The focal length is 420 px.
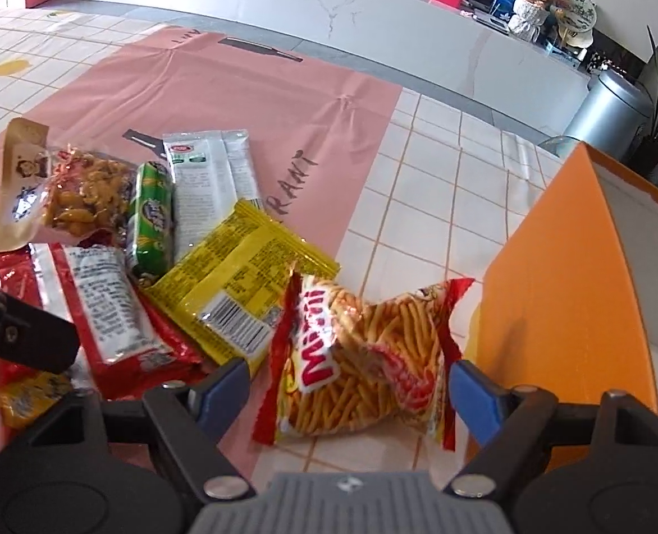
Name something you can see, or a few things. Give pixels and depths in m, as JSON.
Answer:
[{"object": "yellow pack", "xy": [240, 281], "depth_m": 0.203}, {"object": "white pack", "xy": [208, 174], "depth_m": 0.260}, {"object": "green roll", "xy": [151, 220], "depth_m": 0.205}, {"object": "red stick-snack bag", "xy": [362, 359], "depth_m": 0.165}, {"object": "nut bag", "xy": [81, 197], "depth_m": 0.198}, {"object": "orange box", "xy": [553, 293], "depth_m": 0.171}]

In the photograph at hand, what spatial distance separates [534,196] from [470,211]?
93mm

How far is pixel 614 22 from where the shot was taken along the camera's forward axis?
4.118ft

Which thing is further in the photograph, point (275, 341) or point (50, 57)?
point (50, 57)

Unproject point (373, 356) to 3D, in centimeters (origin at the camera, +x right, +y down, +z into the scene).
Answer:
(1.7, 3.6, 16.4)

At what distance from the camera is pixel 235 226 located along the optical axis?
0.222 m

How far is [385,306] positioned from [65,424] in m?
0.127

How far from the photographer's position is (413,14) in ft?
4.365

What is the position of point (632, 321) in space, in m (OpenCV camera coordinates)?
(0.098, 0.018, 0.110)

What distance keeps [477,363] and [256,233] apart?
0.144 metres

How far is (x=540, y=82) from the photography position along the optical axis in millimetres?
1371

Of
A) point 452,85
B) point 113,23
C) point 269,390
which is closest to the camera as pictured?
point 269,390

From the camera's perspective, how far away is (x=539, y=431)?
6.9 centimetres

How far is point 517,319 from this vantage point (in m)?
0.197

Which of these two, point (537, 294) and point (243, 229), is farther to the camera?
point (243, 229)

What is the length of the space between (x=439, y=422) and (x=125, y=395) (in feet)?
0.413

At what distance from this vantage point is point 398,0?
130.6cm

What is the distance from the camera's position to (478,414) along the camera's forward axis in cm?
10.7
